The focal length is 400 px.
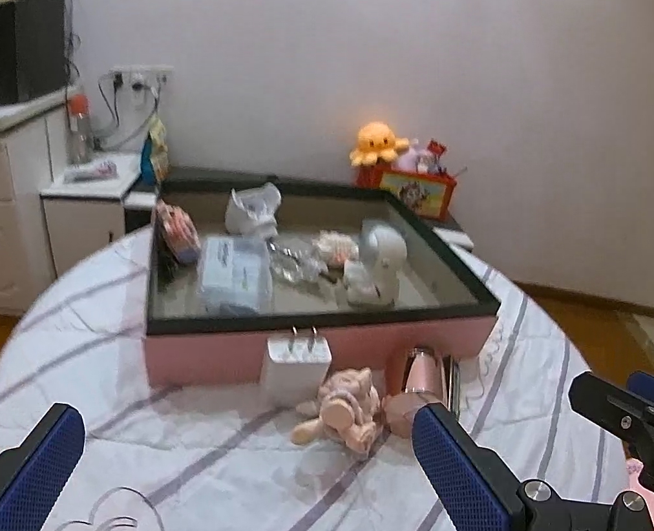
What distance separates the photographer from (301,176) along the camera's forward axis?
1514 mm

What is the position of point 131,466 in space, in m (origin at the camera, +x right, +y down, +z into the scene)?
(-0.106, 0.114, 0.184)

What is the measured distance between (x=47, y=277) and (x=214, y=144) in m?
0.78

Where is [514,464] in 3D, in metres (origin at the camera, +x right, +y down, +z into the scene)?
(0.145, 0.138, 0.243)

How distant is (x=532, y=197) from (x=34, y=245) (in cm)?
202.5

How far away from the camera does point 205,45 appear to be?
1.21 m

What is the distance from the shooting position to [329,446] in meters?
0.23

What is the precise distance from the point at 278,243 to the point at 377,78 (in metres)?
1.17

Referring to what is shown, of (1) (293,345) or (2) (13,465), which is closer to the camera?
(2) (13,465)

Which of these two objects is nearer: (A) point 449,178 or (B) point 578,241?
(A) point 449,178

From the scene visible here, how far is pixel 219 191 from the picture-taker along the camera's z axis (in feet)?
1.38

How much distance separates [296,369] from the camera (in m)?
0.24

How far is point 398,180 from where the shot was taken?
1346 millimetres

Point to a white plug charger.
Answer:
(297, 367)

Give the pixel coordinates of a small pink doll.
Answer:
(341, 408)

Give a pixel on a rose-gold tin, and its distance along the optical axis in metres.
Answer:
(416,384), 0.250 metres

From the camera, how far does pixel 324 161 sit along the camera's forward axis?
4.912 feet

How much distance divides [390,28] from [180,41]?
0.75 meters

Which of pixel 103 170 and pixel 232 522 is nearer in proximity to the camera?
pixel 232 522

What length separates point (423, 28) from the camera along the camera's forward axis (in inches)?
49.80
